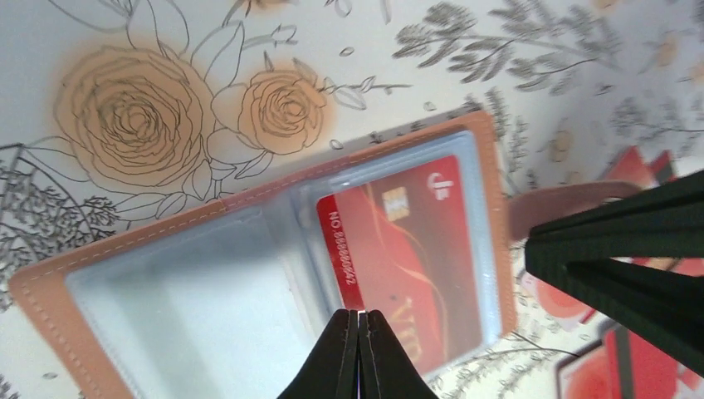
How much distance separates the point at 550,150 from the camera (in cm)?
15.4

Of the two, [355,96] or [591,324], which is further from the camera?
[591,324]

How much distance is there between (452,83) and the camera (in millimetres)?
131

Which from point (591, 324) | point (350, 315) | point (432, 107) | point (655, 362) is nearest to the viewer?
point (350, 315)

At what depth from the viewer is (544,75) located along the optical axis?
143 mm

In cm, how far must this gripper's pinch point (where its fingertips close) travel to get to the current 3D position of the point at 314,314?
3.6

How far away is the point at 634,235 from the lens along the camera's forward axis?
11.3cm

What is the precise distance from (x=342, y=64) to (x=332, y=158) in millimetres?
31

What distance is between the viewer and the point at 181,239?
0.358ft

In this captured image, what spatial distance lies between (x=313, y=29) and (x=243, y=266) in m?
0.078

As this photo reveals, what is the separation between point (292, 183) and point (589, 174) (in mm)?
138

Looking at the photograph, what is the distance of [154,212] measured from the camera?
0.356ft

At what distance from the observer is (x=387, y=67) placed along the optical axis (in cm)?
12.1

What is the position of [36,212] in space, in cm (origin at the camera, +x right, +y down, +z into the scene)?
(-8.8, 0.4, 9.9)

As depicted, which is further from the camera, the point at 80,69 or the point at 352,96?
the point at 352,96

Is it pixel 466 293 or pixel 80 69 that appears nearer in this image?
pixel 80 69

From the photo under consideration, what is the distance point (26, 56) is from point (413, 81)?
0.110 meters

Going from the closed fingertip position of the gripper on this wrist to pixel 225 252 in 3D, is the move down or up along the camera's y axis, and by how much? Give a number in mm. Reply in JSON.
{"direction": "up", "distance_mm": 17}

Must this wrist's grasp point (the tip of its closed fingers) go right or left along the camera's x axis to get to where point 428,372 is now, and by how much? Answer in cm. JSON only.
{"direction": "right", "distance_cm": 2.9}

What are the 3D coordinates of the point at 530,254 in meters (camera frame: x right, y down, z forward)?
(0.072, 0.023, 0.146)

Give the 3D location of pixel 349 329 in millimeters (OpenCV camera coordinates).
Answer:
(-1, 29, 80)

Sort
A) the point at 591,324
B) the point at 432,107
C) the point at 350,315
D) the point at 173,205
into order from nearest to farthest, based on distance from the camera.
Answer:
the point at 350,315 → the point at 173,205 → the point at 432,107 → the point at 591,324

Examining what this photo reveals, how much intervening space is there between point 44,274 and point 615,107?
8.84 inches

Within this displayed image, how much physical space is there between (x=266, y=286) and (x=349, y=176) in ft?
0.150

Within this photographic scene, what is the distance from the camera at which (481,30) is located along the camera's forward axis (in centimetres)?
12.9

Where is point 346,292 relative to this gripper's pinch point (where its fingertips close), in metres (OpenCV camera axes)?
(-0.004, -0.002, 0.031)

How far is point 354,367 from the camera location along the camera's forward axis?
0.067 metres
